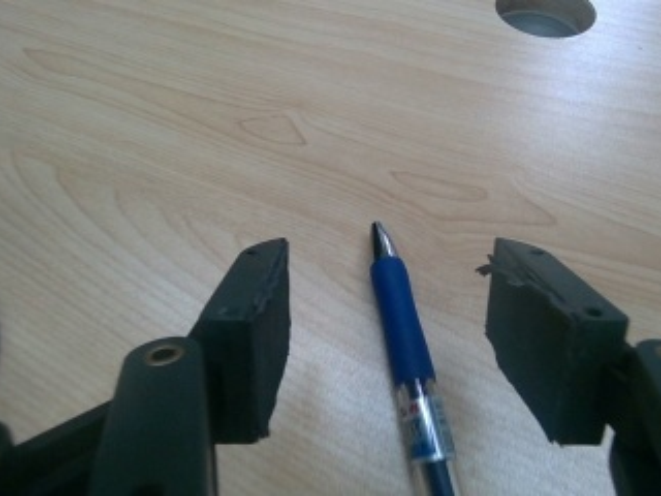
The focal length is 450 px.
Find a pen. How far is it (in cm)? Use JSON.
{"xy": [422, 412], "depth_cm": 11.7}
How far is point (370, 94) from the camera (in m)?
0.20
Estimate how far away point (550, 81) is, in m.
0.20
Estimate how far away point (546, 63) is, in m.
0.20
